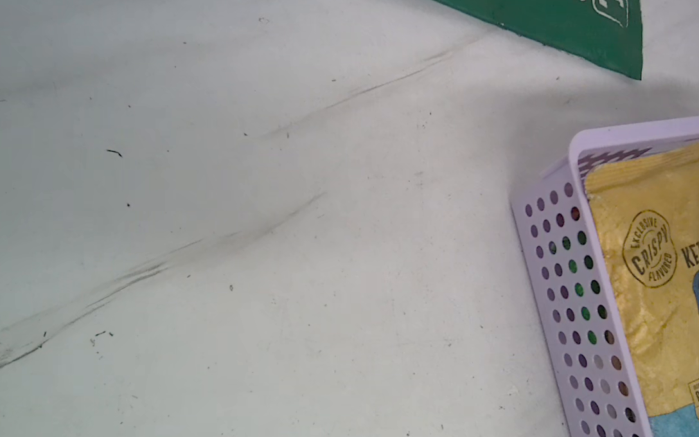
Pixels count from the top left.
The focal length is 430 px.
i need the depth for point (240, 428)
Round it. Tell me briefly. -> Approximately 25 cm.
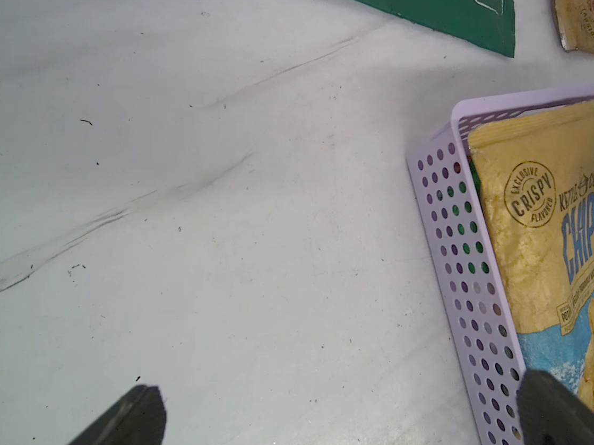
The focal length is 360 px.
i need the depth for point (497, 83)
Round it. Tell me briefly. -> Approximately 38 cm.
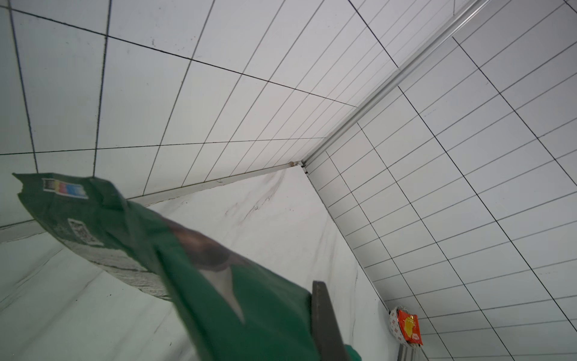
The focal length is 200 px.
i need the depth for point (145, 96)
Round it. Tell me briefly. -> Approximately 23 cm.
